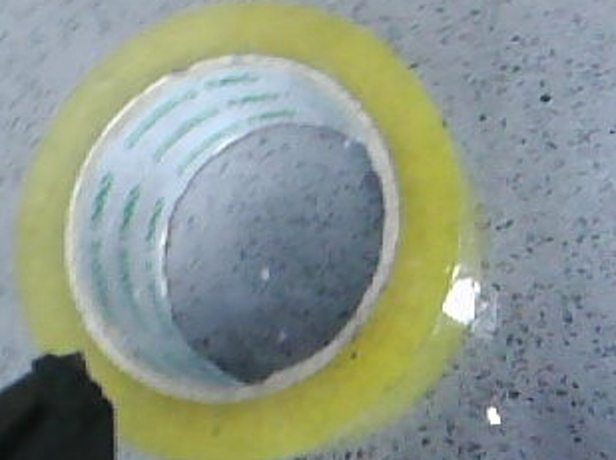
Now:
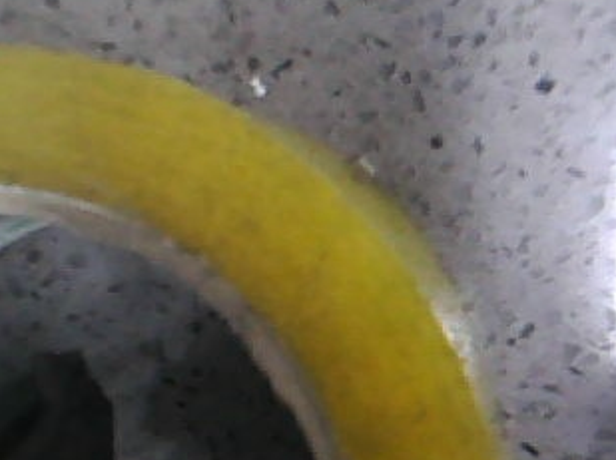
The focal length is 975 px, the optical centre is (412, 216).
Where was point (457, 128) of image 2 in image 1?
[496, 113]
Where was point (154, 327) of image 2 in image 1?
[317, 186]
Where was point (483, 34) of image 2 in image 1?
[520, 68]
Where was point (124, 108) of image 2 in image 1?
[341, 39]
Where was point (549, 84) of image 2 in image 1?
[549, 99]
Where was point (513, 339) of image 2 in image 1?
[501, 226]
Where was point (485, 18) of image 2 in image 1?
[523, 61]
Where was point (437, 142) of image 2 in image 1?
[484, 118]
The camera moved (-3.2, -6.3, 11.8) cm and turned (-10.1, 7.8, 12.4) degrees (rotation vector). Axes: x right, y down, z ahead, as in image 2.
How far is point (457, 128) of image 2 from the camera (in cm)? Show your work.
In image 1: (496, 113)
Lens distortion: small
Corrected for the turn = (496, 113) rotated by (10.1, -7.8, -12.4) degrees = (320, -67)
Parallax in y = -67 - 128 = -195 px
Pixels from centre = -67 - 216 = -283 px
Depth = (focal length × move down - pixels from centre × move ahead) / parallax = (975 × (-6.3) - (-283) × 11.8) / (-195) = (-6142.5 - (-3339.4)) / (-195) = -2803.1 / (-195) = 14.4 cm
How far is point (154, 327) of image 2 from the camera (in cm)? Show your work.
In image 1: (317, 186)
Lens distortion: small
Corrected for the turn = (317, 186) rotated by (10.1, -7.8, -12.4) degrees = (154, 47)
Parallax in y = 47 - 327 = -280 px
Pixels from centre = 47 - 216 = -169 px
Depth = (focal length × move down - pixels from centre × move ahead) / parallax = (975 × (-6.3) - (-169) × 11.8) / (-280) = (-6142.5 - (-1994.2)) / (-280) = -4148.3 / (-280) = 14.8 cm
